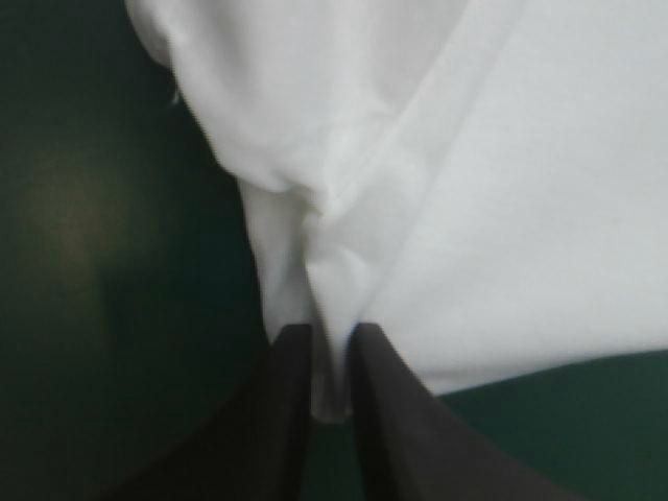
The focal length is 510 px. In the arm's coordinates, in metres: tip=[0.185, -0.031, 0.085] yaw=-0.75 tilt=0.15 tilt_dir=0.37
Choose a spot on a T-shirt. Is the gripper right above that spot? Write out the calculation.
T-shirt: at (470, 189)
Where the gripper would land: (336, 360)
Gap right in the picture ≈ 0.030 m
Gap up in the picture ≈ 0.039 m
Picture right, in the arm's axes = (cos(yaw), sin(yaw)) = (cos(-0.75), sin(-0.75)) = (0.732, -0.682)
Picture up, in the arm's axes = (-sin(yaw), cos(yaw)) = (0.682, 0.732)
Move = gap right · picture right + gap up · picture up = 0.030 · (0.732, -0.682) + 0.039 · (0.682, 0.732) = (0.049, 0.008) m
Goal = tip + move = (0.185, -0.031) + (0.049, 0.008) = (0.234, -0.023) m
Length of the move = √(0.049² + 0.008²) = 0.050 m
Lined up (within 0.02 m)? 0.050 ≥ 0.02, so no
